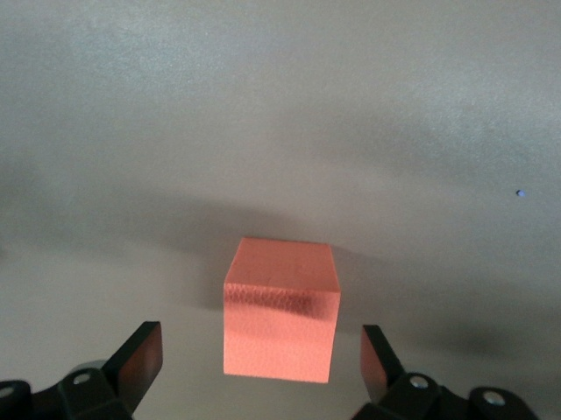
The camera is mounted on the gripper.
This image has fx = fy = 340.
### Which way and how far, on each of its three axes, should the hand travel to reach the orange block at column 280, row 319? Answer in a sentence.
In gripper coordinates, the offset from the fingertips to the orange block at column 280, row 319 is 0.009 m right, 0.005 m up and 0.015 m forward.

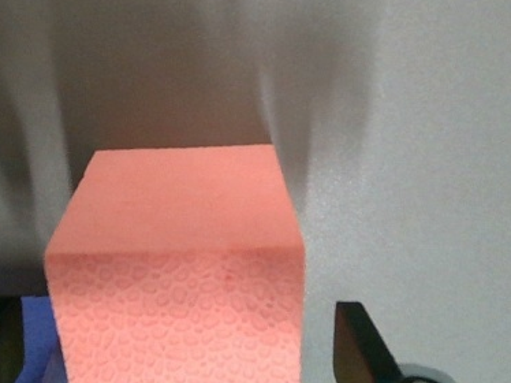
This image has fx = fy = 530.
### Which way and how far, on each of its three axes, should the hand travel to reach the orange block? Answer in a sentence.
In gripper coordinates, the offset from the fingertips to the orange block is 0.000 m left, 0.027 m up and 0.041 m back.

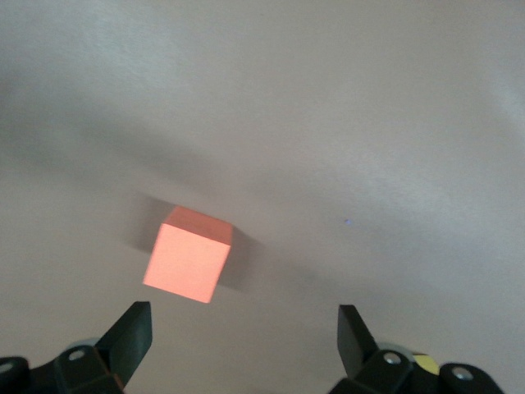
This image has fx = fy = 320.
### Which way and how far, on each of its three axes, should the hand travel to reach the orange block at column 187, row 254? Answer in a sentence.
In gripper coordinates, the offset from the fingertips to the orange block at column 187, row 254 is 0.057 m left, 0.006 m up and 0.111 m forward.

